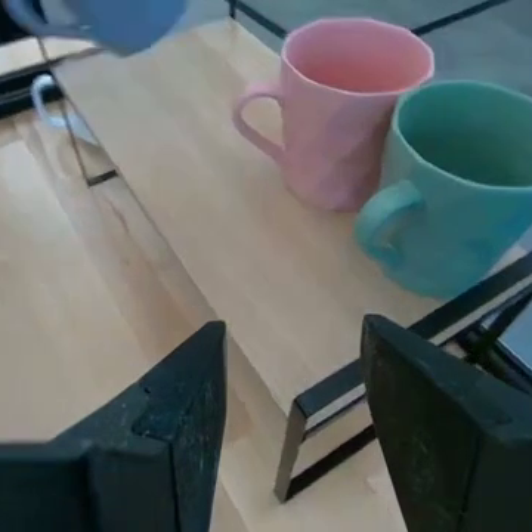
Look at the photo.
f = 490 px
Q1. In the camera view, which way is the green mug near (479, 149) from the coral pink mug near (355, 59): left or right?
a) right
b) left
A1. a

Q2. With respect to the image's vertical axis, is the coral pink mug near (355, 59) displaced down or up from the green mug near (479, 149)?
a) up
b) down
A2. a

Q3. Would a 7.1 cm forward shift leave the gripper's fingertips beyond the green mug near (479, 149)?
a) Yes
b) No
A3. b

